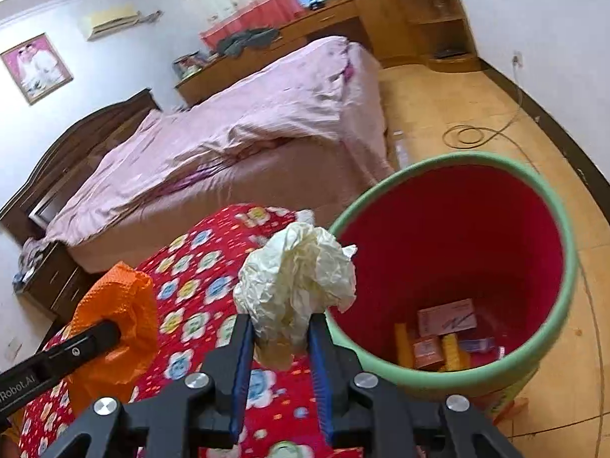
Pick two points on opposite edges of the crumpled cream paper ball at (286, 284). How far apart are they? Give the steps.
Physical size ≈ 3.5 cm
Edge pixels: (254, 250), (315, 313)
Size in the image = √((315 − 254)² + (313 − 250)²) = 88 px
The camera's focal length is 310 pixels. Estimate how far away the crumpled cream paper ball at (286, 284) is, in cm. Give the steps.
Depth = focal length × physical size ÷ size in the image = 310 × 3.5 ÷ 88 = 12.3 cm
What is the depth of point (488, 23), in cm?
110.4
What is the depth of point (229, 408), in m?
0.072
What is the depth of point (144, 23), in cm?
287.1
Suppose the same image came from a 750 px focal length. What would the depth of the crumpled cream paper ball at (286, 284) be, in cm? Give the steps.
Depth = focal length × physical size ÷ size in the image = 750 × 3.5 ÷ 88 = 29.8 cm
